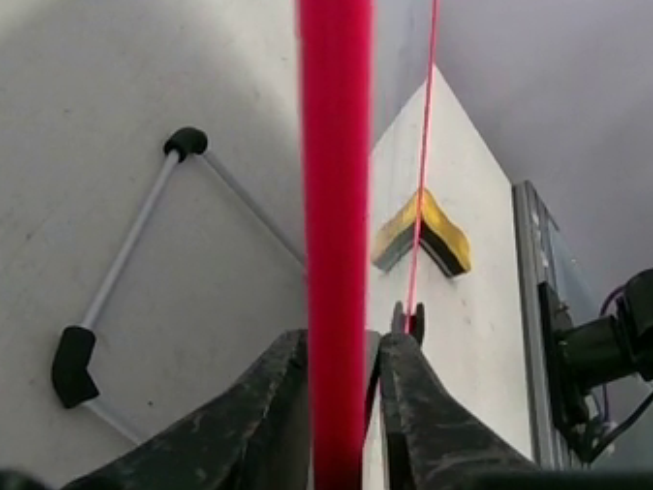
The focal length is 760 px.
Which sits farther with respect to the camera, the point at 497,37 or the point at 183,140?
the point at 497,37

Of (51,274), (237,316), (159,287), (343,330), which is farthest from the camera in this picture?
(237,316)

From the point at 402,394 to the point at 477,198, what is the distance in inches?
25.80

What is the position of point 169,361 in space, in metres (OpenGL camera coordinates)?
(-0.058, -0.043, -0.285)

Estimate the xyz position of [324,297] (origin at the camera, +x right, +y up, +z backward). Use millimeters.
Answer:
(0, -6, -82)

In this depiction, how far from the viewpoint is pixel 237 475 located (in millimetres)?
80

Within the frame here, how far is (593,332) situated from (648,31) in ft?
1.155

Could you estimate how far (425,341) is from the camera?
0.488m

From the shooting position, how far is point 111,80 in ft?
1.078

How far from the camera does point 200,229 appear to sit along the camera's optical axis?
0.336 meters

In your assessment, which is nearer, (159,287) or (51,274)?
(51,274)

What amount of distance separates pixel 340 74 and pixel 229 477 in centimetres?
4.2

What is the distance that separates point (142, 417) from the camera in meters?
0.262

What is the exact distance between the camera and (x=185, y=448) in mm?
90

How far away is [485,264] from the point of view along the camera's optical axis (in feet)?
2.203

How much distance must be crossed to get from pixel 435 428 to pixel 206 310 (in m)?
0.232

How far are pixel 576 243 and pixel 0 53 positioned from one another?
0.854 m

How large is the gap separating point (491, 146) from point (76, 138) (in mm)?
707

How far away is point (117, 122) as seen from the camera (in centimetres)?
31.9

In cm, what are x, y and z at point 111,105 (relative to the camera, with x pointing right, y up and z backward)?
(-8.9, 5.8, -32.1)

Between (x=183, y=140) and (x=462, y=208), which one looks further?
(x=462, y=208)

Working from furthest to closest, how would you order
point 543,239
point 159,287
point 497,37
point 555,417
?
point 543,239, point 497,37, point 555,417, point 159,287

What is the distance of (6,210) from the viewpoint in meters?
0.252
